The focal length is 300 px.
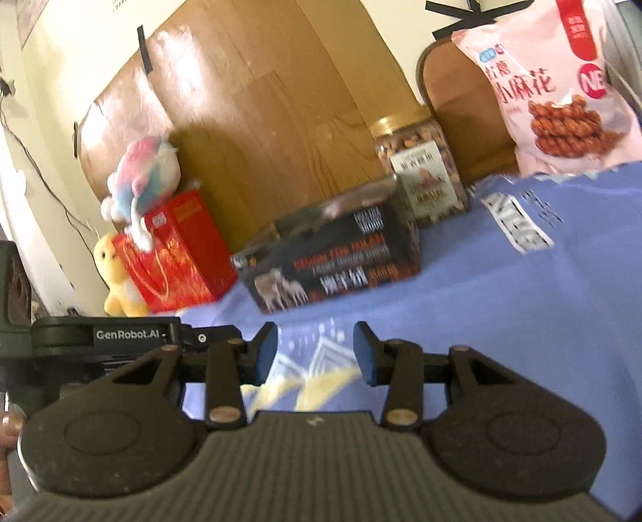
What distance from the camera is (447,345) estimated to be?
0.588 ft

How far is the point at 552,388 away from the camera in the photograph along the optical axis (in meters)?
0.108

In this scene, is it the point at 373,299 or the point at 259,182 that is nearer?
the point at 373,299

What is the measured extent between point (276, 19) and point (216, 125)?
0.712ft

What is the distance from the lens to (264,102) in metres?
0.441

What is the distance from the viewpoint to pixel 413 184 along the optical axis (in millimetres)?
354

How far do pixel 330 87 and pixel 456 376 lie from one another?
0.447m

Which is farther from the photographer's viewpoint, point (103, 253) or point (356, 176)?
point (103, 253)

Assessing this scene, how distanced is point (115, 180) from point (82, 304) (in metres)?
0.453

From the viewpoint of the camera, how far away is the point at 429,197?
1.163 ft

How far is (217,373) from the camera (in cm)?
7.4

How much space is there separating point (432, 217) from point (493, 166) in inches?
6.01

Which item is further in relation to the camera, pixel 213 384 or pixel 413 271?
pixel 413 271

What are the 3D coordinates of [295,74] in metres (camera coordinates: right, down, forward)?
(-0.026, -0.285, 0.406)

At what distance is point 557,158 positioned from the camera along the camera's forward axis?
0.273 metres

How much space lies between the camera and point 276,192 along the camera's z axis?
0.521 metres

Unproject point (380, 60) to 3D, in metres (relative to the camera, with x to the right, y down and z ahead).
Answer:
(0.102, -0.294, 0.372)
